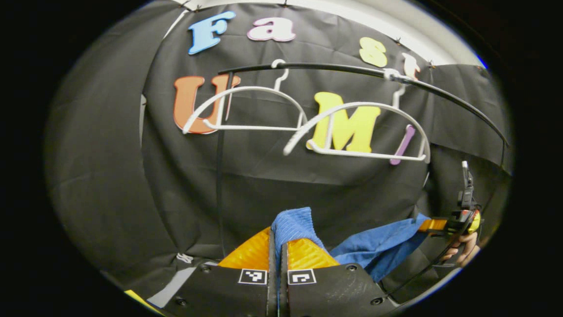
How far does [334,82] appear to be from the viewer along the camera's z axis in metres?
0.56

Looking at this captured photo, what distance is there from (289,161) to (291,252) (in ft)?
1.85

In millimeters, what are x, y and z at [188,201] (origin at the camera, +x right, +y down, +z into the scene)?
(-488, 258, 685)

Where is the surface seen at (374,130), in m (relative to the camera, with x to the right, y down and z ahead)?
(0.450, -0.152, 0.652)

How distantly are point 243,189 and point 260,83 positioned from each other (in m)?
0.51

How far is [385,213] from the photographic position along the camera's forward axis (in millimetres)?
795

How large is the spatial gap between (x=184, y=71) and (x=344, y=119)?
2.395 ft

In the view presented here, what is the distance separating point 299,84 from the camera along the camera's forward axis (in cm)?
54.7

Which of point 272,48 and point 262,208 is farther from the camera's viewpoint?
point 262,208

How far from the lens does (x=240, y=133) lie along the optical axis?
0.58 metres

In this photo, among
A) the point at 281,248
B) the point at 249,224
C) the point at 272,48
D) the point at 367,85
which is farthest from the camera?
the point at 249,224

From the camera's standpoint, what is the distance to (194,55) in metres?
0.46

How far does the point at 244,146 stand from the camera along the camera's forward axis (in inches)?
23.71

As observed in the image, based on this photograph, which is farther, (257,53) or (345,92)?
(345,92)

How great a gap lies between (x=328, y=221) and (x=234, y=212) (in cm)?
54.1

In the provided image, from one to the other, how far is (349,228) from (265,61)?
1165 millimetres

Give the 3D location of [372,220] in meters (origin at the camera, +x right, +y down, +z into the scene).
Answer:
(0.604, 0.465, 0.833)

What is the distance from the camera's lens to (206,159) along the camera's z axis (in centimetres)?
60.3

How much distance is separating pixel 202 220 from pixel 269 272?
869 millimetres

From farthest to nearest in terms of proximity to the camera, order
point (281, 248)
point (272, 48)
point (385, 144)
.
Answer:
point (385, 144) > point (272, 48) > point (281, 248)

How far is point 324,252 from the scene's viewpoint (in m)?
0.09

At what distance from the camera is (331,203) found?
770mm

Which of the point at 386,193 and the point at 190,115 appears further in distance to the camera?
the point at 386,193
